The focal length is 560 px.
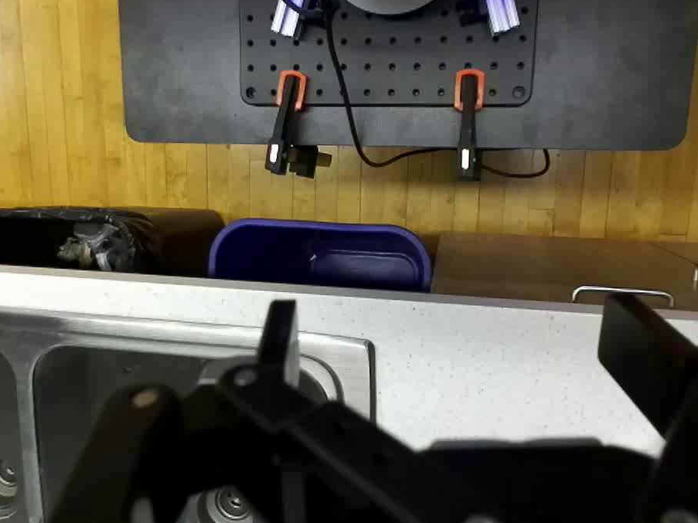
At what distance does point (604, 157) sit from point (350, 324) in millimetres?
984

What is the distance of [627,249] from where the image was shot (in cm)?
115.9

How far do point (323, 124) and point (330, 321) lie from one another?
21.3 cm

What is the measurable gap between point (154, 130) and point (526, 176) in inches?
35.28

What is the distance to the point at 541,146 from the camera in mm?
573

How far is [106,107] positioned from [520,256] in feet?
3.719

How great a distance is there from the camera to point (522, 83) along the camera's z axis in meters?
0.558

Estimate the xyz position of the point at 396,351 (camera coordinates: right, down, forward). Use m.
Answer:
(0.047, 0.090, 0.567)

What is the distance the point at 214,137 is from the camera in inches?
24.84

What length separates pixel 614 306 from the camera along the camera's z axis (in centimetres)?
15.2

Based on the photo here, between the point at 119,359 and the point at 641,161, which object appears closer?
the point at 119,359

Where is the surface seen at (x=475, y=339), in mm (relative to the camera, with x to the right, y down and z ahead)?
(123, 76, 550)

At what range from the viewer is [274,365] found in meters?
0.119

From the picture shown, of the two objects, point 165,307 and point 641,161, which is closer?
point 165,307

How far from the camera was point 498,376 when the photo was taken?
1.811ft

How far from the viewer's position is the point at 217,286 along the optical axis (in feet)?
1.959

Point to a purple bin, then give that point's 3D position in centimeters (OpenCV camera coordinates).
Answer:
(324,255), at (-5.7, -1.4, 128.9)

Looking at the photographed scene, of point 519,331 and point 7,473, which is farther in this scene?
point 7,473
